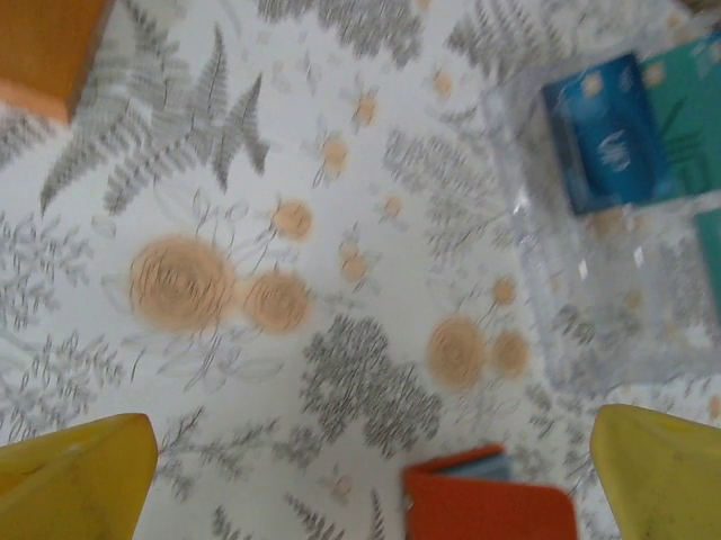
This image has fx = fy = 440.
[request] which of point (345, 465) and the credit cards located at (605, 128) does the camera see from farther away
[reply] I'd go with the credit cards located at (605, 128).
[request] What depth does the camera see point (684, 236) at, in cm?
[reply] Depth: 25.9 cm.
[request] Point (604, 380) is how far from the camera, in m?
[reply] 0.297 m, roughly.
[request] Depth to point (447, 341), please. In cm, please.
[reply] Maybe 24.4 cm.
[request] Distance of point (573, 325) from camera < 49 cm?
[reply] Yes.
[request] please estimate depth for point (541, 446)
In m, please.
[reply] About 0.268 m from the camera.
